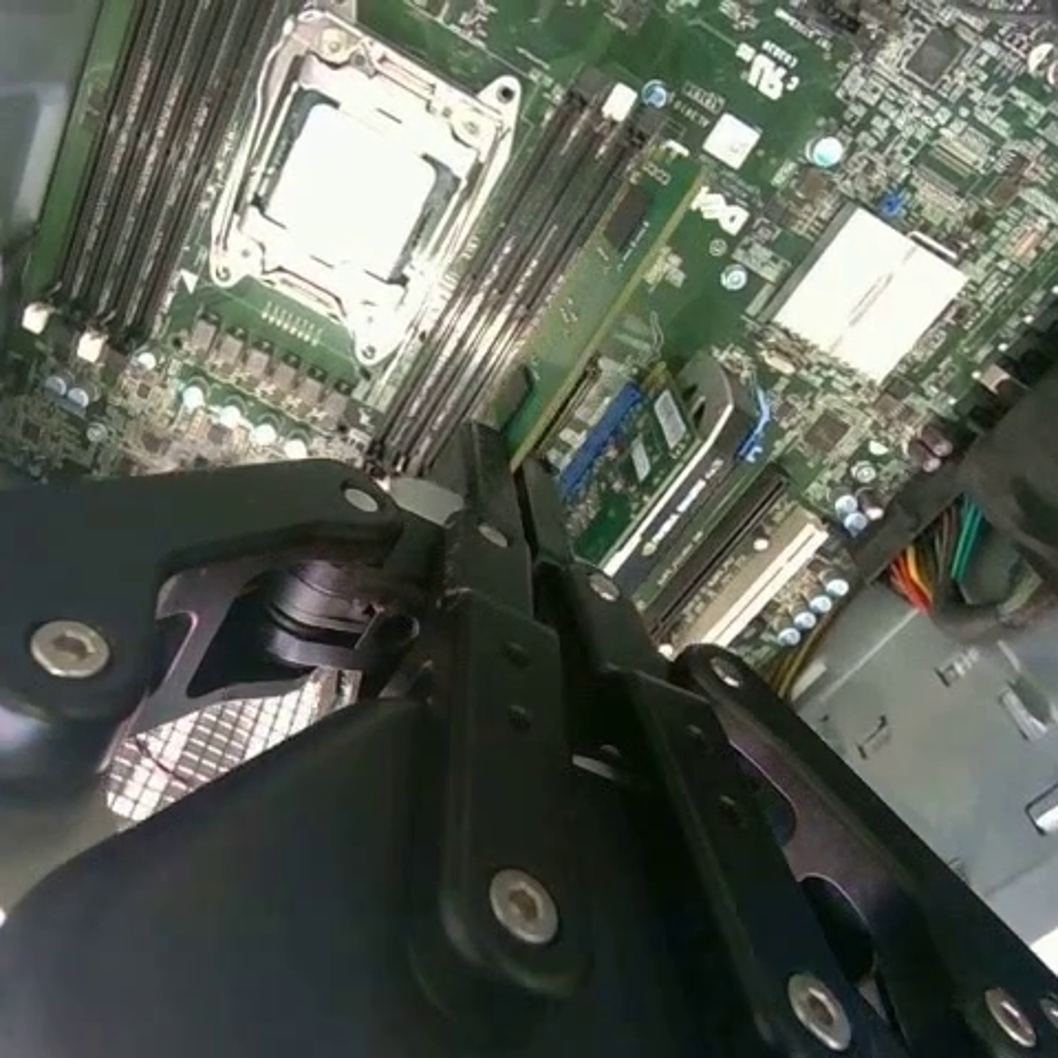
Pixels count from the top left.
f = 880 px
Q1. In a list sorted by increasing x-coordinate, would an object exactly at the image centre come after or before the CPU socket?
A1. after

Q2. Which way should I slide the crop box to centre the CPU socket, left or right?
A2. left

